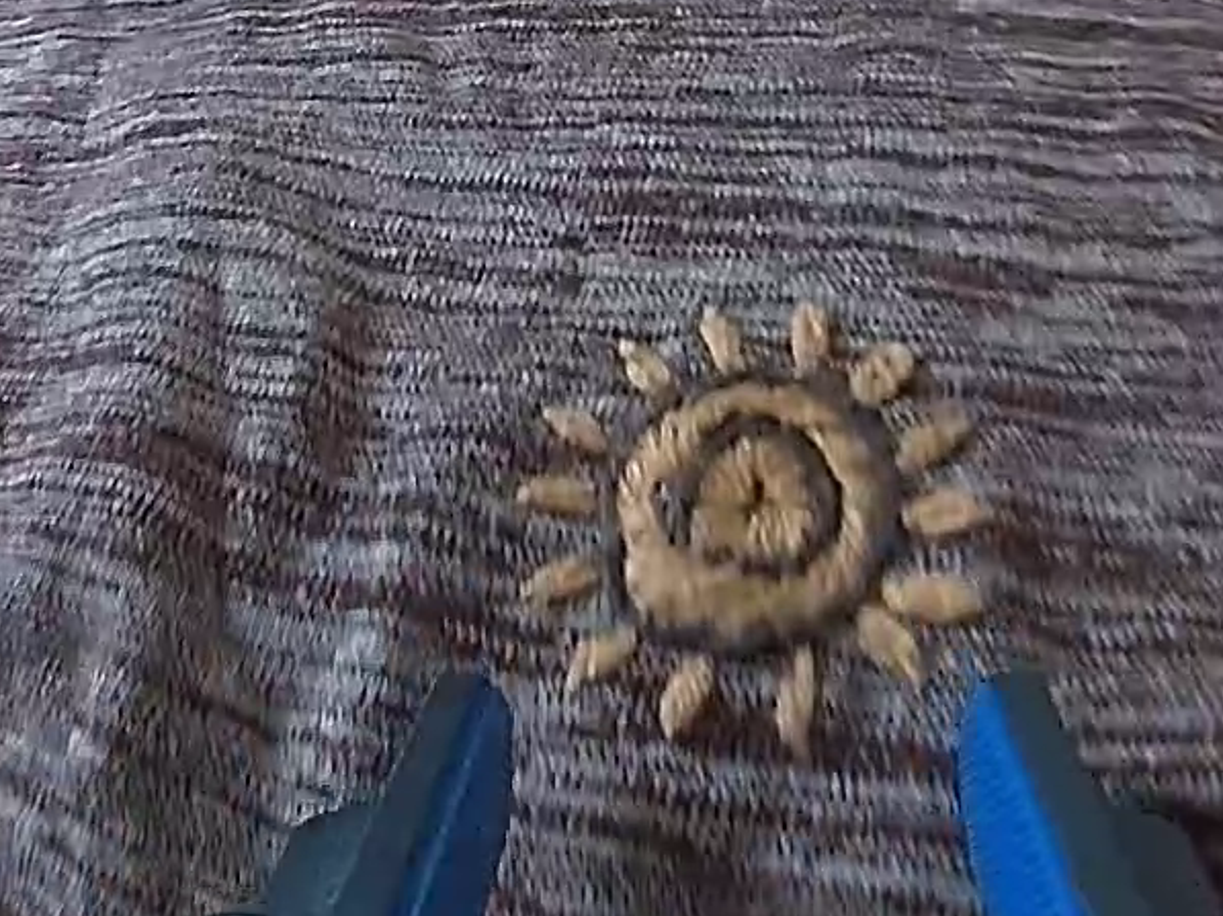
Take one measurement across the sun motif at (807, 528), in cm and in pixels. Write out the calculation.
True size: about 4.7 cm
Edges: (592, 538), (987, 520)
Size in pixels = sqrt((987 - 592)^2 + (538 - 520)^2) = 395 px
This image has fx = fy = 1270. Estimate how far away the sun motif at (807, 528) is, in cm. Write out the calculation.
Distance from the camera = focal length * true size / size in pixels = 1270 * 4.7 / 395 = 15.1 cm
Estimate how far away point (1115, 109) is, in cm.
18.1
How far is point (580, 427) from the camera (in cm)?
16.0
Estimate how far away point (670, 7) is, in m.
0.214
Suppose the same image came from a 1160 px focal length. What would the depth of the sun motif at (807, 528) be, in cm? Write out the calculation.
Distance from the camera = focal length * true size / size in pixels = 1160 * 4.7 / 395 = 13.8 cm
